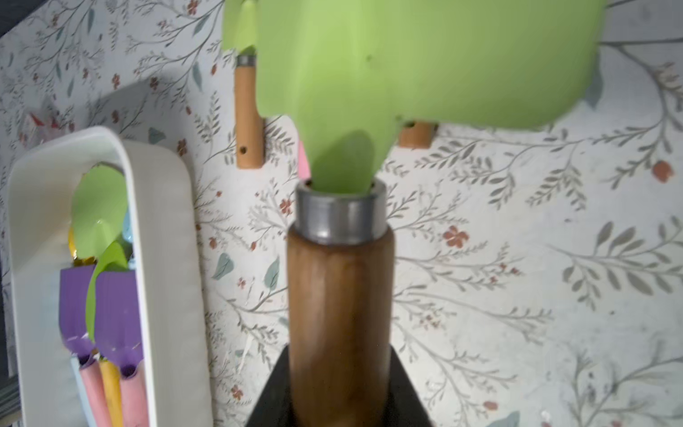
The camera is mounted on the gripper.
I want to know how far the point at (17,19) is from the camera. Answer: 0.49 m.
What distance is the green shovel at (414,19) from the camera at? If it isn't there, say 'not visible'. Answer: 0.05 m.
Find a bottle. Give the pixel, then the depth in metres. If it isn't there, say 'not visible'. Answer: not visible
